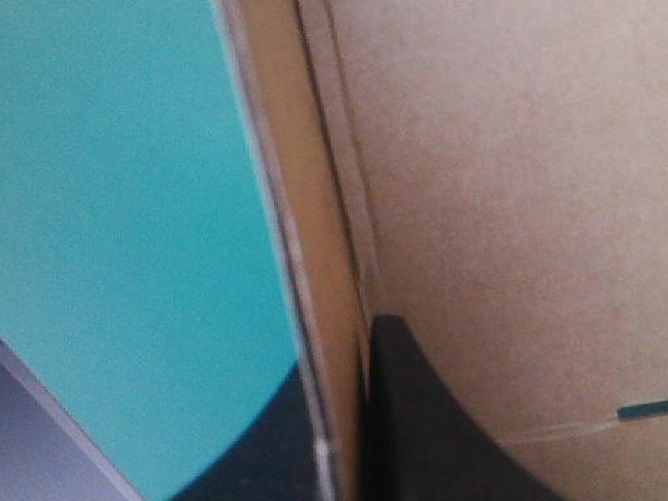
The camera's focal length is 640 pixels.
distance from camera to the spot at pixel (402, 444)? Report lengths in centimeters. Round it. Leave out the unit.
8
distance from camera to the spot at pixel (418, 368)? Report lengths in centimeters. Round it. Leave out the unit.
10
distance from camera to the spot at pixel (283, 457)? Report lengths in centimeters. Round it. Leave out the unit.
8
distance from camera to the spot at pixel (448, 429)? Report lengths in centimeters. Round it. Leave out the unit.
8
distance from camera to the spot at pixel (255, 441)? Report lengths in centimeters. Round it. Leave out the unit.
8
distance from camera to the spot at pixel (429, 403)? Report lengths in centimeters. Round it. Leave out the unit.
9
